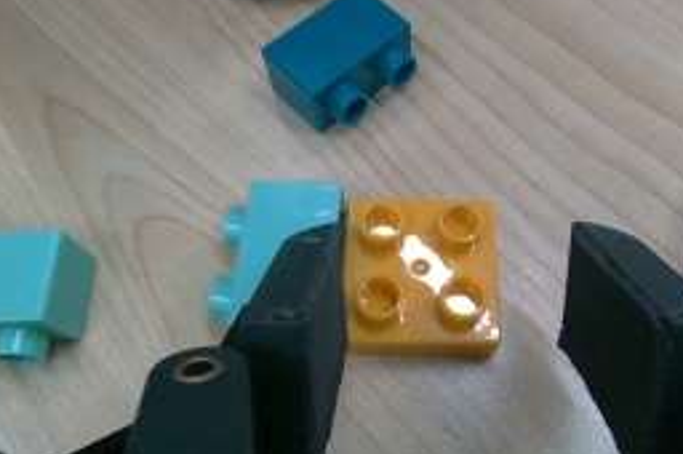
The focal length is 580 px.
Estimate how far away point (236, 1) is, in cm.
16.3
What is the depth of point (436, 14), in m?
0.161
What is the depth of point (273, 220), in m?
0.103
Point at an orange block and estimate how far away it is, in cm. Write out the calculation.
Pixel: (420, 241)
Edges: (422, 201), (422, 353)
Span in pixels = 353 − 201 = 152 px
Physical span ≈ 2.8 cm
Distance from the camera = focal length × physical span ÷ span in pixels = 580 × 2.8 ÷ 152 = 10.7 cm
